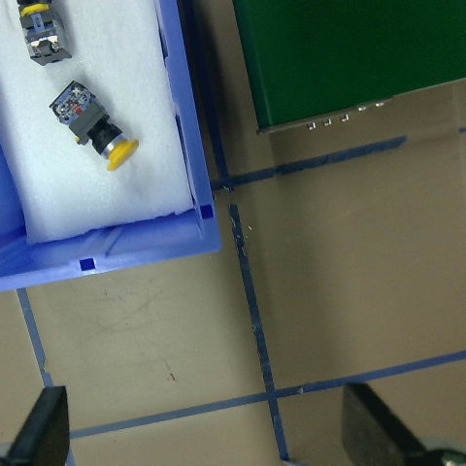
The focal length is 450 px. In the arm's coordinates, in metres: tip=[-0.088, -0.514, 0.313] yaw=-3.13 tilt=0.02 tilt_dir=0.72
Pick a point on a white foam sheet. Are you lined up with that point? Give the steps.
White foam sheet: pixel (70, 194)
Where the gripper would land: (186, 250)
Gap right in the image ≈ -0.111 m
Gap up in the image ≈ 0.062 m
Image right, in the arm's axes = (cos(yaw), sin(yaw)) = (cos(-3.13), sin(-3.13)) = (-1.000, -0.012)
Image up, in the arm's axes = (-sin(yaw), cos(yaw)) = (0.012, -1.000)
Move = gap right * image right + gap up * image up = -0.111 * (-1.000, -0.012) + 0.062 * (0.012, -1.000) = (0.112, -0.061) m
New position = tip + move = (-0.088, -0.514) + (0.112, -0.061) = (0.024, -0.575) m
Length of the move = sqrt(0.112^2 + (-0.061)^2) = 0.128 m
Lined up (within 0.02 m)? 0.128 >= 0.02, so no
